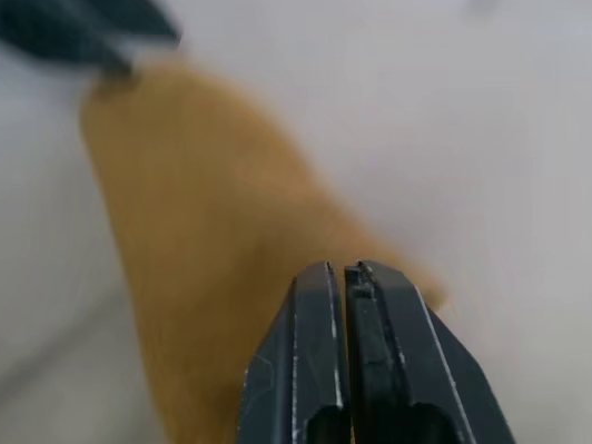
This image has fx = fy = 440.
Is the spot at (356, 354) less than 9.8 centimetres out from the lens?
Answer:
yes
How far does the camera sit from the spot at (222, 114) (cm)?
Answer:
16.9
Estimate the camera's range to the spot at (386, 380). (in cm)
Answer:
6.0
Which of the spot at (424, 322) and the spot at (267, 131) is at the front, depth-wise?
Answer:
spot at (424, 322)
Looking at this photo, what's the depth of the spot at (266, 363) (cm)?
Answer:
6.2
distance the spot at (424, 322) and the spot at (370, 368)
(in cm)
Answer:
1.2
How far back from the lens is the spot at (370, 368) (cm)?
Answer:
6.2
